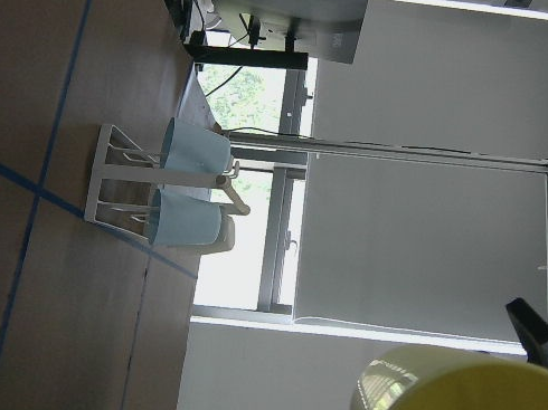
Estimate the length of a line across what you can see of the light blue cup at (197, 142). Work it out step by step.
True span ≈ 6.3 cm
Edges: (193, 171), (200, 126)
Span in the image = √((200 - 193)² + (171 - 126)²) = 46 px
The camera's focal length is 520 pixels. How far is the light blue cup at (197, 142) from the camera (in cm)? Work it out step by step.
Depth = focal length · true span / span in the image = 520 · 6.3 / 46 = 71.2 cm
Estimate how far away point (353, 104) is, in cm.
268.3
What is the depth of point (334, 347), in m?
2.425
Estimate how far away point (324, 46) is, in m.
1.262
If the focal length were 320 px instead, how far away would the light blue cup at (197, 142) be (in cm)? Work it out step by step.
Depth = focal length · true span / span in the image = 320 · 6.3 / 46 = 43.8 cm
